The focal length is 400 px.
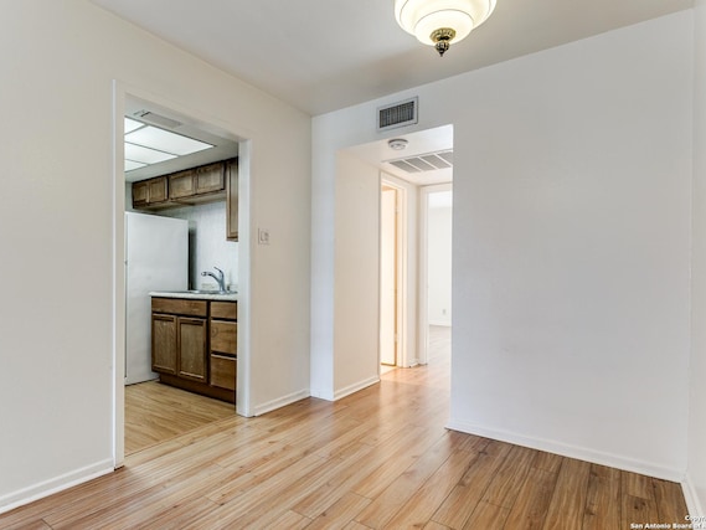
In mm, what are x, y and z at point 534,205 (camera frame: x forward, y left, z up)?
(2569, -1133, 373)

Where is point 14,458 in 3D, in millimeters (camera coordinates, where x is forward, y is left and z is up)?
(1778, 1537, -878)

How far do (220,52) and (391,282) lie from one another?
299 cm

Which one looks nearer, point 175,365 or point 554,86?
point 554,86

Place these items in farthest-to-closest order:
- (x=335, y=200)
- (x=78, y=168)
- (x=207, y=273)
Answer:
(x=207, y=273) > (x=335, y=200) > (x=78, y=168)

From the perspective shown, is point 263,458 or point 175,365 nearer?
point 263,458

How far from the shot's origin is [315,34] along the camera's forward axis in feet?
7.67

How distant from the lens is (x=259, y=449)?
96.8 inches

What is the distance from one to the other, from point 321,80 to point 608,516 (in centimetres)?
301

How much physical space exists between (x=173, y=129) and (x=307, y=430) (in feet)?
8.28

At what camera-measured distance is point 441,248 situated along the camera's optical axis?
8905 millimetres

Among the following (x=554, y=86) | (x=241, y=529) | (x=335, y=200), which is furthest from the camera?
(x=335, y=200)

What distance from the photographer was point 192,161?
4123 mm

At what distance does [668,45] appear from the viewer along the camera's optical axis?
7.29 ft

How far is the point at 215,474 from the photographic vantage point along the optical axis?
2142 millimetres

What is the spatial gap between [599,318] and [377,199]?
2.31 meters

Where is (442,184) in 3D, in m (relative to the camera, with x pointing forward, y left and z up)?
(4.79, -1.05, 0.95)

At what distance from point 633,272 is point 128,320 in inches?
162

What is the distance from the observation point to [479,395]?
2751 mm

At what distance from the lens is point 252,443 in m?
2.55

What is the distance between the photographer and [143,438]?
2.58m

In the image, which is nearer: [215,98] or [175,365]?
[215,98]

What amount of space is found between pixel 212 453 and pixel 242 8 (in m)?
2.51
